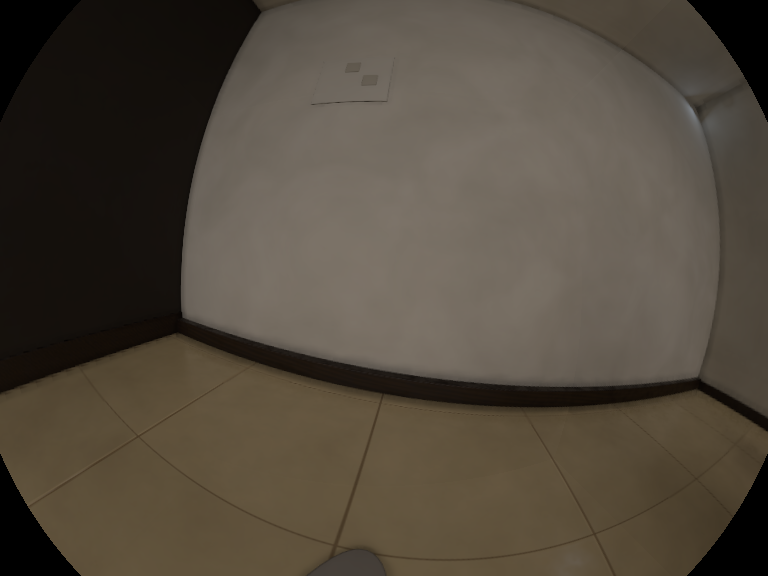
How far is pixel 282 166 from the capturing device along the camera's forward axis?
0.809 m

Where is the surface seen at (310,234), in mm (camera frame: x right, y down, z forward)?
(-250, -182, 819)

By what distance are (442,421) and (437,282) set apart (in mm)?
430

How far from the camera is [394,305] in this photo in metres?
0.804

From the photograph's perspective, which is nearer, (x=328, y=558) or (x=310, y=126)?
(x=328, y=558)

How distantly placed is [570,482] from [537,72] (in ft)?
4.584

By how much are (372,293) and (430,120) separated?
0.630 m

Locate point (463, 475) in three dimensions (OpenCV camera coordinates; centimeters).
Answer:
(18.0, 42.4, 44.0)

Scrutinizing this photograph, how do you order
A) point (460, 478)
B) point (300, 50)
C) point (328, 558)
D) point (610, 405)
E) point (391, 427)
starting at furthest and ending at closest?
point (300, 50) > point (610, 405) > point (391, 427) > point (460, 478) > point (328, 558)

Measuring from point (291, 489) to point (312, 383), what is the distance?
45.4cm

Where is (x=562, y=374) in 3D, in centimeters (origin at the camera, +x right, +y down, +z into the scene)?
(67.3, 32.6, 74.5)

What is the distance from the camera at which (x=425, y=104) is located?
0.718 m

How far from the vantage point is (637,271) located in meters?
0.655

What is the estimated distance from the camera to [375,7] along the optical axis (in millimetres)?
671

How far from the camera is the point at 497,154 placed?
706 mm

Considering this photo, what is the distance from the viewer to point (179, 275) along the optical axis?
36.12 inches

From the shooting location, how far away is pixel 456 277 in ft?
2.523

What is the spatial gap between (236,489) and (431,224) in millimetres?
851

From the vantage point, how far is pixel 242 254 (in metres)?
0.865

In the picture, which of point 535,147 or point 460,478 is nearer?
point 460,478

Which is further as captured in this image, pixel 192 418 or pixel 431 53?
pixel 431 53

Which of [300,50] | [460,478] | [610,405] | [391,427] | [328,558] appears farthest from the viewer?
[300,50]

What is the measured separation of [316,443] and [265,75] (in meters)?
1.434
